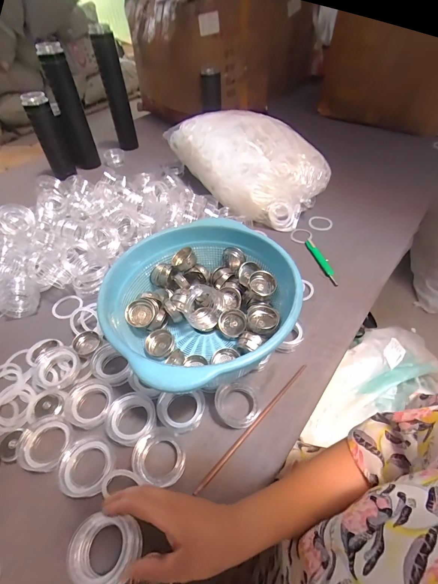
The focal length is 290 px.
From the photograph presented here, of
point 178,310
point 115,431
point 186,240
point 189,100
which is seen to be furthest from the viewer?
point 189,100

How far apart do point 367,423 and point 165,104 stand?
4.204ft

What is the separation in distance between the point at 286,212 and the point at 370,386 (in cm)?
53.5

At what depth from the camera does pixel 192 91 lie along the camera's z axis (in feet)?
3.336

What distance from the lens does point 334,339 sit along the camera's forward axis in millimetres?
520

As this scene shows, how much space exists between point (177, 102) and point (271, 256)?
94.1 cm

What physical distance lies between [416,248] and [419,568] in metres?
1.440

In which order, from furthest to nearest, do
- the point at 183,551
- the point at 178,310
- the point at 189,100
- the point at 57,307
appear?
1. the point at 189,100
2. the point at 57,307
3. the point at 178,310
4. the point at 183,551

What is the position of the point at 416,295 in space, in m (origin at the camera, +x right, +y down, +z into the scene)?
(0.965, 0.019, 1.433)

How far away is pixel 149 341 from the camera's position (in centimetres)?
46.0

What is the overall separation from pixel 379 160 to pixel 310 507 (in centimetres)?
108.2

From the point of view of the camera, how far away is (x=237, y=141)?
0.764 m

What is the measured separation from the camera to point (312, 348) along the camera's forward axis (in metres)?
0.512

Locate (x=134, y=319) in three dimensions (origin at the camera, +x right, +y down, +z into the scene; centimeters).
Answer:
(-13.6, 4.4, 47.3)

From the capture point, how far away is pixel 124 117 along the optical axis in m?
1.037

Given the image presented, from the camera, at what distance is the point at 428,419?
0.911ft

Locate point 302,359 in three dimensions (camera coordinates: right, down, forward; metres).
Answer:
(0.141, 0.115, 0.497)

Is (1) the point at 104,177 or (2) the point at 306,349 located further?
(1) the point at 104,177

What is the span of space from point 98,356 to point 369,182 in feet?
3.120

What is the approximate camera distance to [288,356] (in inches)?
19.89

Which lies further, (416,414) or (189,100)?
(189,100)

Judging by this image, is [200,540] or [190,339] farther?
[190,339]

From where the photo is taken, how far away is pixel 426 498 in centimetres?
20.8
